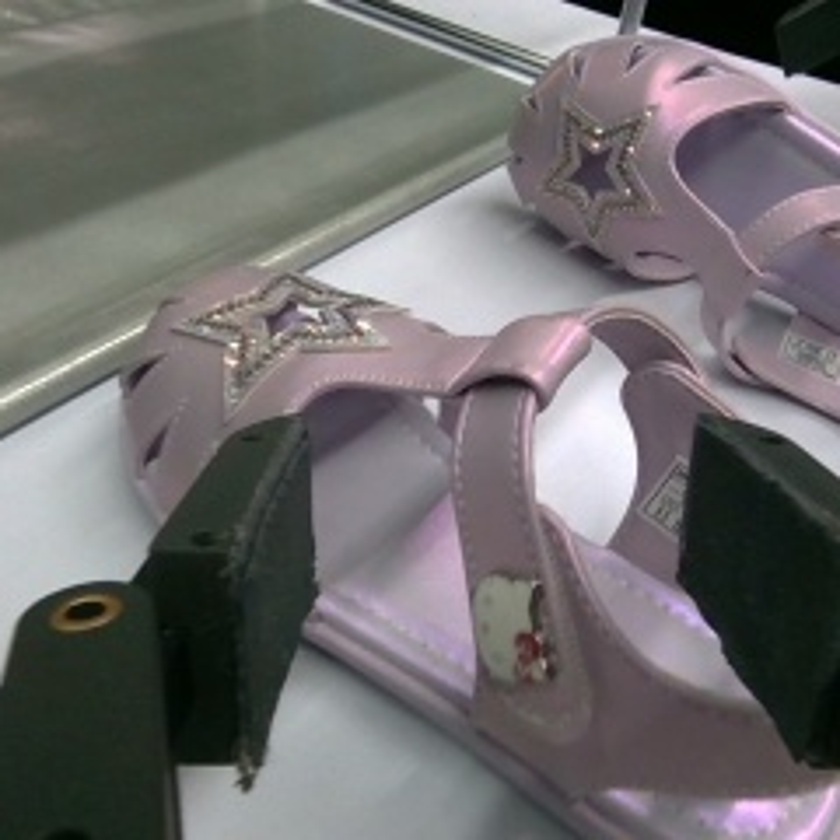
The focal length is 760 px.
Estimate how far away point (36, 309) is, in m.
0.22
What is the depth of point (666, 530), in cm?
16.0
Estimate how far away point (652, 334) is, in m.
0.13
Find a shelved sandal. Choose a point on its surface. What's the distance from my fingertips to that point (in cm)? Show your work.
Where the fingertips would meet: pixel (498, 470), depth ≈ 11.4 cm
Shelved sandal: pixel (530, 628), depth ≈ 10.5 cm
Forward = object depth - fingertip depth = 10.5 - 11.4 = -0.9 cm
Right of the fingertips ≈ 0.4 cm
Down from the fingertips ≈ 2.1 cm
Distance = √(forward² + right² + down²) = √((-0.9)² + 0.4² + 2.1²) = 2.3 cm
